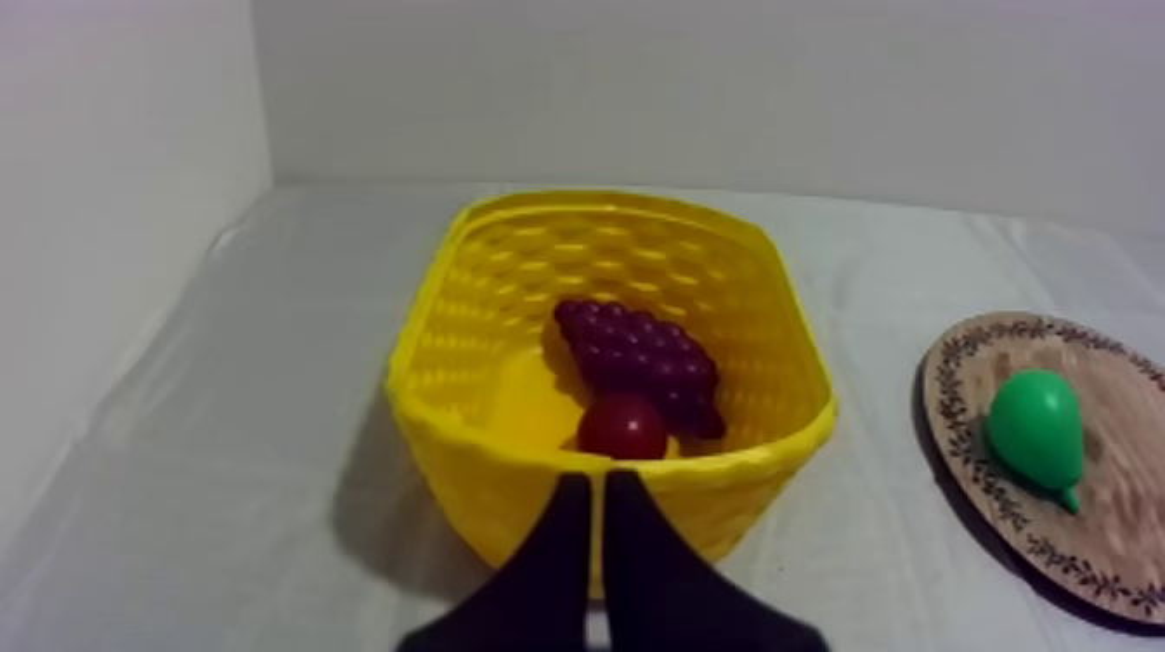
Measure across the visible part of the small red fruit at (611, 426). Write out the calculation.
Real size ≈ 4.7 cm
Opposite edges: (578, 426), (666, 426)
Size in the image = 666 - 578 = 88 px
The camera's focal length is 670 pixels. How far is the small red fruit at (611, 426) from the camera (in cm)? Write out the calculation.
Depth = focal length × real size / size in the image = 670 × 4.7 / 88 = 35.8 cm
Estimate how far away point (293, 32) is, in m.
0.608
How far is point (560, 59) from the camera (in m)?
0.632
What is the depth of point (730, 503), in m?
0.249
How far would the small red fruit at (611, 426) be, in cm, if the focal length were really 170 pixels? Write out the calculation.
Depth = focal length × real size / size in the image = 170 × 4.7 / 88 = 9.1 cm
